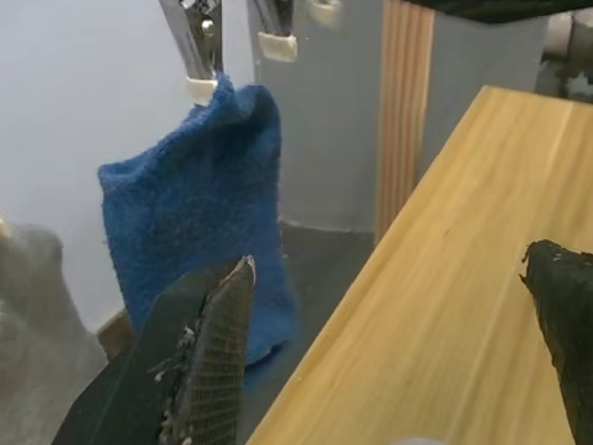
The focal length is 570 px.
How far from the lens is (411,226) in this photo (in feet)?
1.461

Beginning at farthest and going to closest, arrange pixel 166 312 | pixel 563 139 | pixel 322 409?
pixel 563 139
pixel 322 409
pixel 166 312

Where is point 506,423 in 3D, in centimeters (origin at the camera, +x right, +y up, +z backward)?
(11.6, -11.2, -30.5)

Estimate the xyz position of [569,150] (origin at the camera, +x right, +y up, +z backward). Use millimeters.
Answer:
(249, 67, -501)

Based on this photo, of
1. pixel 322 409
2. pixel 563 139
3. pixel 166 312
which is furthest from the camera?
pixel 563 139

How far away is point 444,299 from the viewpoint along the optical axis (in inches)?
15.05

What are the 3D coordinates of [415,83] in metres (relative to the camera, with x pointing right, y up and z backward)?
(0.130, 0.152, -0.614)

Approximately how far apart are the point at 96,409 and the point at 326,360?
11.59 inches

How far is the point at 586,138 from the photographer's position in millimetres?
513

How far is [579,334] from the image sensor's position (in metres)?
0.080

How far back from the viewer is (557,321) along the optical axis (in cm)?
8.8

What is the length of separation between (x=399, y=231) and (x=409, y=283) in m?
0.057

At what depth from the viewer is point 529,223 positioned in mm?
426

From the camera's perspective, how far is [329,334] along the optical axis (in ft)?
1.193

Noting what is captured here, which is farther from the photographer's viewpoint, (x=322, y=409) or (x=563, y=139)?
(x=563, y=139)

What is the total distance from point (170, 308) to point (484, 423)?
10.96 inches

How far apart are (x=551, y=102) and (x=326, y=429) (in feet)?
1.433

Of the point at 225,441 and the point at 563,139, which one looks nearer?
the point at 225,441

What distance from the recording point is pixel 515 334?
35.3 centimetres

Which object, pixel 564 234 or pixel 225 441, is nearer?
pixel 225 441

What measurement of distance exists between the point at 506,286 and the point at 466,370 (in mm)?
79

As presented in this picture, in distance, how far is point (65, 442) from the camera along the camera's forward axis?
0.064m
